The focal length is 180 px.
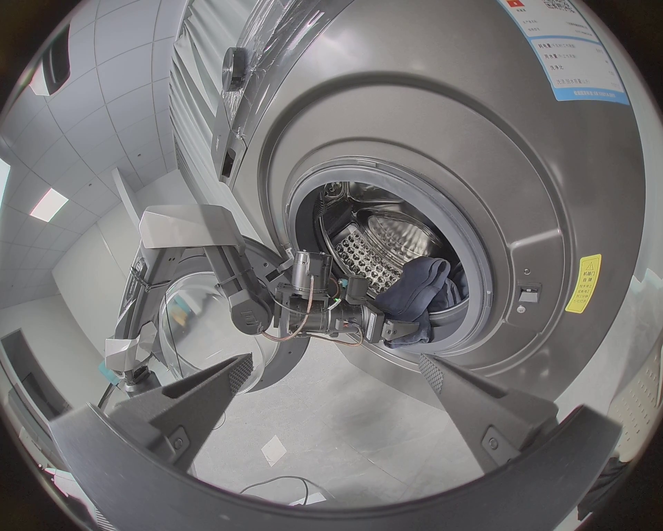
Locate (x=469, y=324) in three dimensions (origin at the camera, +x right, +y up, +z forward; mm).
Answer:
(152, -66, 162)

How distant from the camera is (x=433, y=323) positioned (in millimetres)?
278

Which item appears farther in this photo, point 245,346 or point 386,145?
point 245,346

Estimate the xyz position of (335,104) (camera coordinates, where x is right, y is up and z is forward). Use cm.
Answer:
(0.3, 13.5, 12.0)

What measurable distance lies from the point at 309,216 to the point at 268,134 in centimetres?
14.9

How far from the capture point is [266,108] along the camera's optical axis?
0.506ft

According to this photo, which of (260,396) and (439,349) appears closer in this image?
(439,349)

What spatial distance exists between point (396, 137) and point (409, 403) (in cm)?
62.8

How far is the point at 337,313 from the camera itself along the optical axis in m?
0.232

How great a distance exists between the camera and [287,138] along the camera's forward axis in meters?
0.179

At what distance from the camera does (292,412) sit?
56.6 cm

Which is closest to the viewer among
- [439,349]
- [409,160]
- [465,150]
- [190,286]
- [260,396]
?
[465,150]

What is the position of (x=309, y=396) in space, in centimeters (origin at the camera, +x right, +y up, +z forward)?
(-8.8, -51.6, 60.9)

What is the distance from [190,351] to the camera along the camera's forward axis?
0.350 metres

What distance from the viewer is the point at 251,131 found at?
0.639 ft

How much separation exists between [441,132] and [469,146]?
21 mm

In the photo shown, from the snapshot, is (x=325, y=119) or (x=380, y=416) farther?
(x=380, y=416)

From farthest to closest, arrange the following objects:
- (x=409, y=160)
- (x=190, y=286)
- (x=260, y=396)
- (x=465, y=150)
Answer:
1. (x=260, y=396)
2. (x=190, y=286)
3. (x=409, y=160)
4. (x=465, y=150)

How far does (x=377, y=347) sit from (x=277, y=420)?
563mm

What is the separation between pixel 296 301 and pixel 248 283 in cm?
6.5

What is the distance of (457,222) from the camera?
11.8cm

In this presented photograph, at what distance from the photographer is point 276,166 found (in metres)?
0.230

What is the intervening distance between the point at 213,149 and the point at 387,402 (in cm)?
83.8
